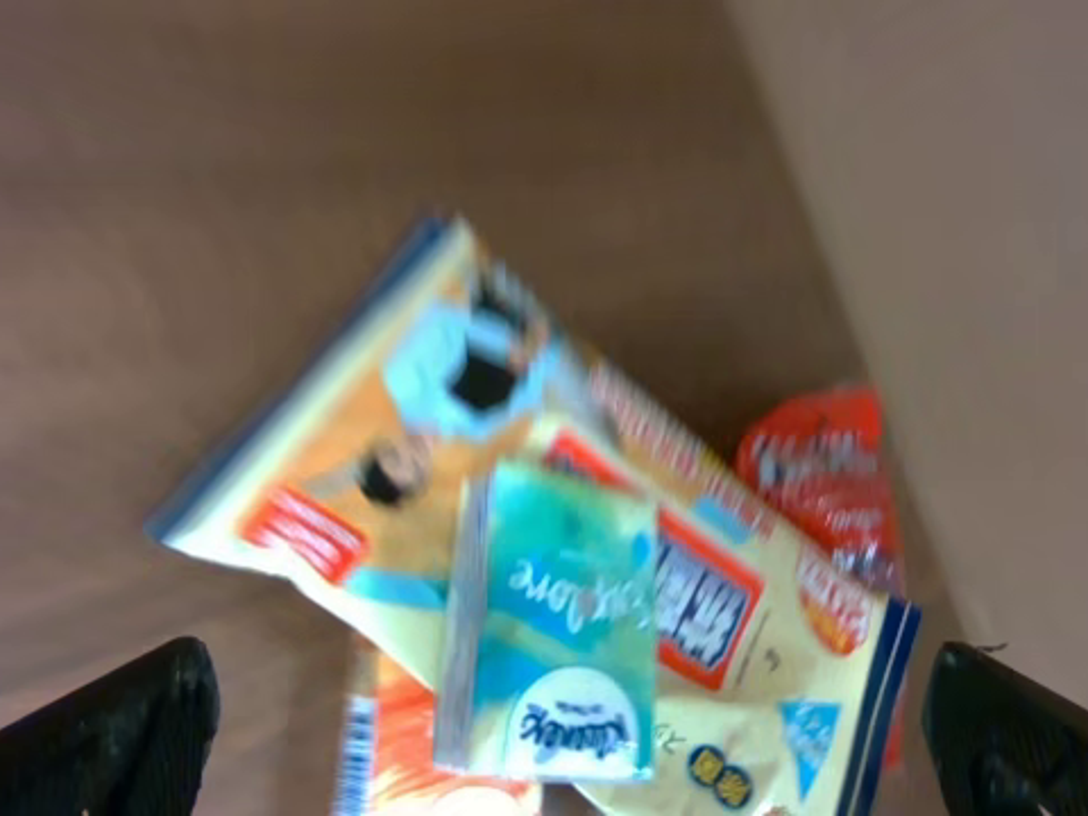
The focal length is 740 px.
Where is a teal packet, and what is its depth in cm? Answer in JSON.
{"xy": [558, 624], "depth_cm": 18.4}
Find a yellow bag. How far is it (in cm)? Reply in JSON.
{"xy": [375, 431], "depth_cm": 21.1}
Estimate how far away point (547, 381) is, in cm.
23.7
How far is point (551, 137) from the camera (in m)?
0.305
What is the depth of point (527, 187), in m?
0.292
